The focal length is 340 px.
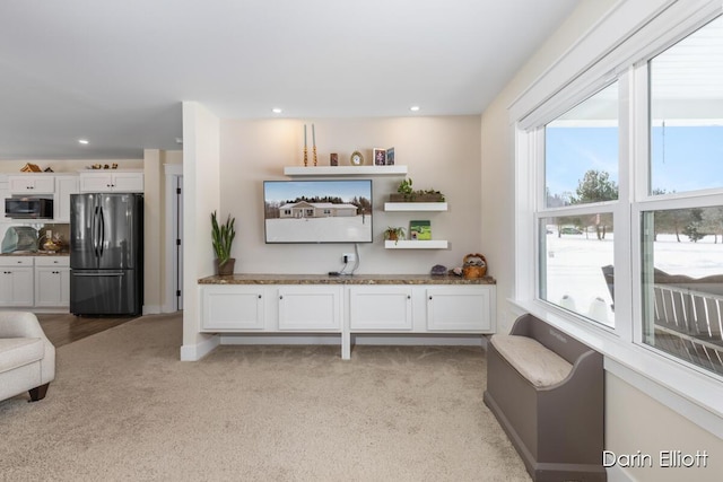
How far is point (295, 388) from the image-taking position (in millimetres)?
2562

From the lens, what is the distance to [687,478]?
117cm

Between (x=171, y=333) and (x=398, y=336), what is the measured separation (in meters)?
2.70

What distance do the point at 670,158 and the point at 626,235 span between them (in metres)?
0.37

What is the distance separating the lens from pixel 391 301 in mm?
3160

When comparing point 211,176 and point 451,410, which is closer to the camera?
point 451,410

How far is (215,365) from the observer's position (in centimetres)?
306

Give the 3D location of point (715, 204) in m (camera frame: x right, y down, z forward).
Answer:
(1.24, -0.13, 1.18)

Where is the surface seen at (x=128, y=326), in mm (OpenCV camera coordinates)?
(-2984, 1098, 4312)

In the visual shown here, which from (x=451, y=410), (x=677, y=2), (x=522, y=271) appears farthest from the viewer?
(x=522, y=271)

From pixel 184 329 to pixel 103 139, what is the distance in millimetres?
3033

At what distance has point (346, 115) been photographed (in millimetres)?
3545

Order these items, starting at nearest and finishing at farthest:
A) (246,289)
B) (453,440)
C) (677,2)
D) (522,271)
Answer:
(677,2)
(453,440)
(522,271)
(246,289)

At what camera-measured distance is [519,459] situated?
5.68 feet

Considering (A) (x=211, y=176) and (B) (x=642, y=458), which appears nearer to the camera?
(B) (x=642, y=458)

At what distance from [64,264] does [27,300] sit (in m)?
0.80

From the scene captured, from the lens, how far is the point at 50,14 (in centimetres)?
190

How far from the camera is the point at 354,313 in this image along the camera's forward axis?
3164 millimetres

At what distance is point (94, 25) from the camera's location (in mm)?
2004

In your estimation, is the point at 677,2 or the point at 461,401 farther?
the point at 461,401

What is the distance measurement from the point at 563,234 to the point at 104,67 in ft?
11.5

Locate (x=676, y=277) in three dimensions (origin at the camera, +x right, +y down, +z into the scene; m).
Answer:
(1.29, 0.15, 1.39)

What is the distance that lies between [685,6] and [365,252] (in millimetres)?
2813
